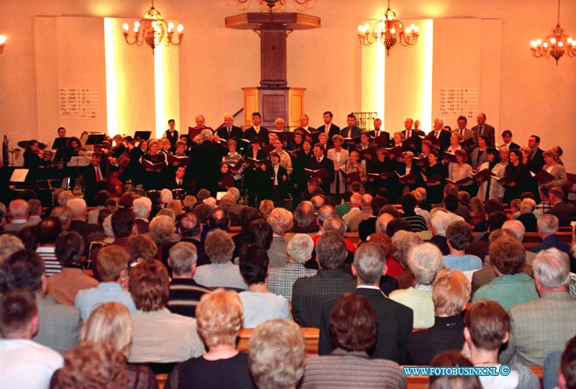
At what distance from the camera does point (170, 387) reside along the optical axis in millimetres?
2840

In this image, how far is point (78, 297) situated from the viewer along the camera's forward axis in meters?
4.01

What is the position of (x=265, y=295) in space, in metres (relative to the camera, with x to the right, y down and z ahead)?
(-0.13, 0.58, 4.10)

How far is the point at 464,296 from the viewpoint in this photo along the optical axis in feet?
11.4

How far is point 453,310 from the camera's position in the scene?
11.4 feet

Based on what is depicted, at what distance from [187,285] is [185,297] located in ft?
0.30

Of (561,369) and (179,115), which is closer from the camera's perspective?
(561,369)

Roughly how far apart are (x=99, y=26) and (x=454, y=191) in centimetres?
966

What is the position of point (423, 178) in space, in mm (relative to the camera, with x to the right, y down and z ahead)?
(2189, -261, 11508)

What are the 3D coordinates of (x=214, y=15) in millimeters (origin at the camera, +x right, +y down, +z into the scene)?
(-1650, -4040, 16109)

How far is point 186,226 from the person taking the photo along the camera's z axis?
5738mm

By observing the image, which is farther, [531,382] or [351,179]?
[351,179]

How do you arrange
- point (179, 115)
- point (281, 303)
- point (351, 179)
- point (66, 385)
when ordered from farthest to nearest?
point (179, 115) > point (351, 179) > point (281, 303) > point (66, 385)

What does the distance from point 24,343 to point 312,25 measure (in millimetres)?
12323

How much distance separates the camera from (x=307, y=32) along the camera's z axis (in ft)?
53.7

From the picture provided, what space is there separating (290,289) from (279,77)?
34.0 feet

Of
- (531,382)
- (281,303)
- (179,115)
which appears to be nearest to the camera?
(531,382)

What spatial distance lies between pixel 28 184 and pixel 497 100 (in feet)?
33.9

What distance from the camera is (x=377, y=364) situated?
2818 mm

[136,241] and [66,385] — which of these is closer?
[66,385]

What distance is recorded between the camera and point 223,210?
6.32m

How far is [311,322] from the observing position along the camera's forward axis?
4266mm

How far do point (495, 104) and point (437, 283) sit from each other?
44.8 ft
